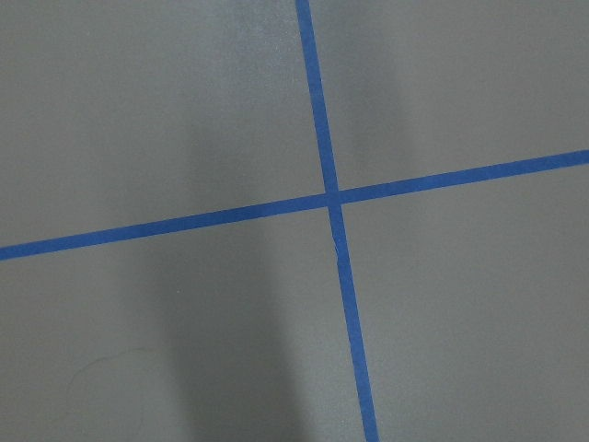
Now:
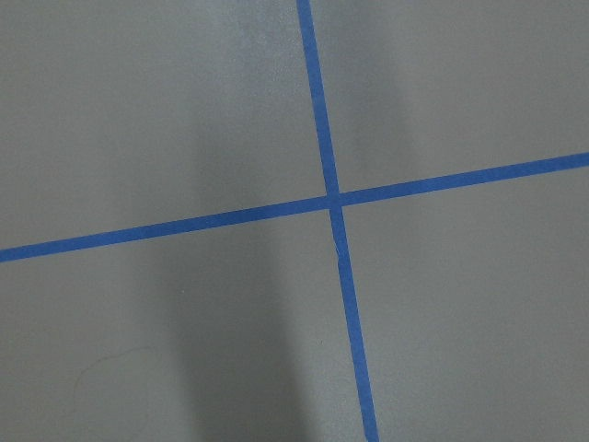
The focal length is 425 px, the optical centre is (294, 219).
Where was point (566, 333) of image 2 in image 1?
[558, 295]
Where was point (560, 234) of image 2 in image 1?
[551, 190]
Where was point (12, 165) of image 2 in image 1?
out of view
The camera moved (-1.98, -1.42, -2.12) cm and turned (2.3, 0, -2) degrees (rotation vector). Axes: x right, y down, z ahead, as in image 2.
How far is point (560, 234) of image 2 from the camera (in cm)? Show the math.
Same point in image 1: (551, 190)
Lens distortion: small
Without the rotation = (551, 190) rotated by (-2.3, 0, 2) degrees = (551, 216)
Disparity in y = 216 - 234 = -18 px
Pixels from centre = 216 - 219 = -3 px
Depth = (focal length * move down - pixels from centre * move ahead) / disparity = (425 * (-1.42) - (-3) * (-2.12)) / (-18) = (-603.5 - 6.36) / (-18) = -609.86 / (-18) = 33.9 cm
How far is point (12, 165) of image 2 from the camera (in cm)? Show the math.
Same point in image 1: out of view, so can't triangulate
Depth by eye ≈ 35.7 cm
